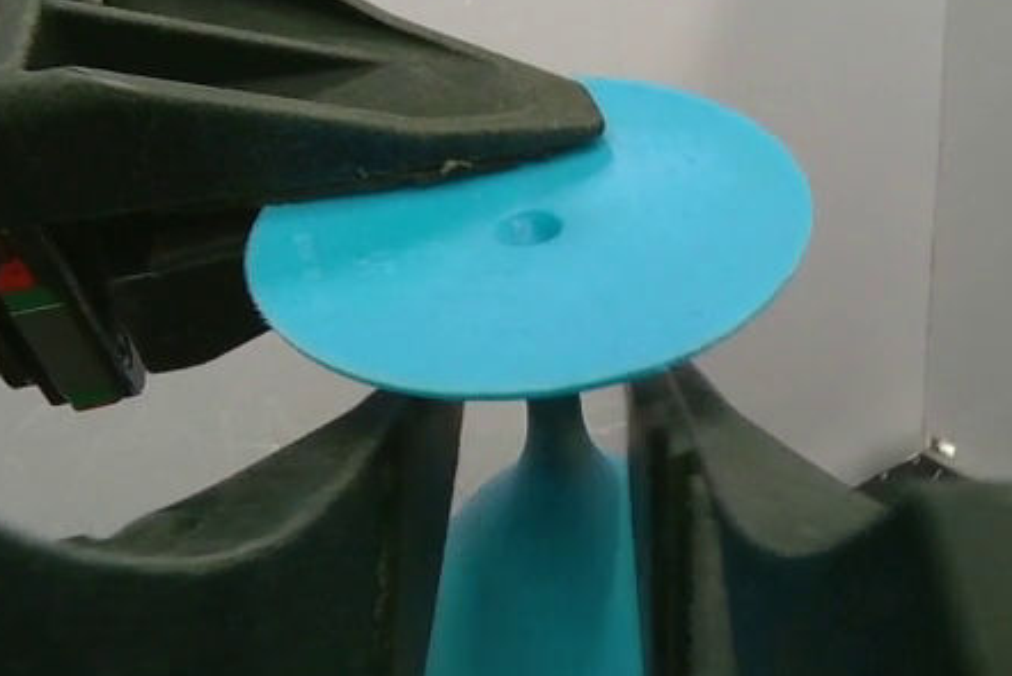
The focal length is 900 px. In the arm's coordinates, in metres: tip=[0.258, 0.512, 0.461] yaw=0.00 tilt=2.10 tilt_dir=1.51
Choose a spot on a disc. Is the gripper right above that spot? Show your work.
Disc: pixel (573, 273)
Where the gripper would land: (543, 355)
Offset right in the image ≈ 0.007 m
Offset up in the image ≈ -0.032 m (measured in the arm's xy plane; from this camera angle, the point appears above the landing spot)
Image right, in the arm's axes = (cos(yaw), sin(yaw)) = (cos(0.00), sin(0.00)) = (1.000, 0.000)
Image up, in the arm's axes = (-sin(yaw), cos(yaw)) = (0.000, 1.000)
Move = offset right · image right + offset up · image up = 0.007 · (1.000, 0.000) + (-0.032) · (0.000, 1.000) = (0.007, -0.032) m
Target = tip + move = (0.258, 0.512) + (0.007, -0.032) = (0.265, 0.480) m
Length of the move = √(0.007² + (-0.032)²) = 0.033 m
Lined up (within 0.02 m)? 0.033 ≥ 0.02, so no
